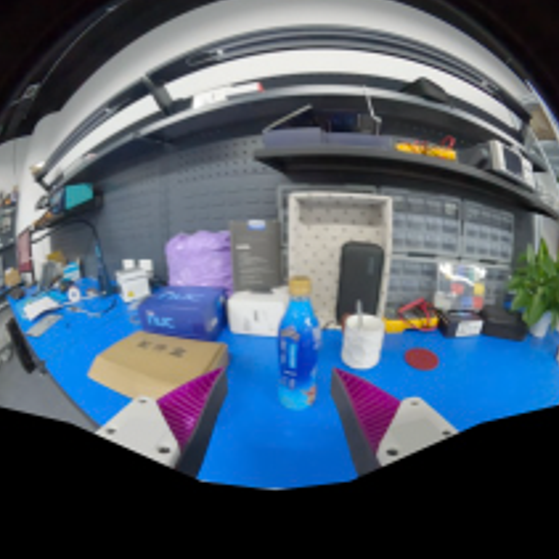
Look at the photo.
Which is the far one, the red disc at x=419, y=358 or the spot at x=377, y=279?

the spot at x=377, y=279

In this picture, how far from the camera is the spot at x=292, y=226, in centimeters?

55.6 cm

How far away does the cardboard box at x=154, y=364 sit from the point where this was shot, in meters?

0.349 m

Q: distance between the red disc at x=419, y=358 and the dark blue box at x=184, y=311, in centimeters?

55.5 cm

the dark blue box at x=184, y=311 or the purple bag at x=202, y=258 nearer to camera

the dark blue box

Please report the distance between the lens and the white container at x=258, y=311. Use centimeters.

57.5 cm

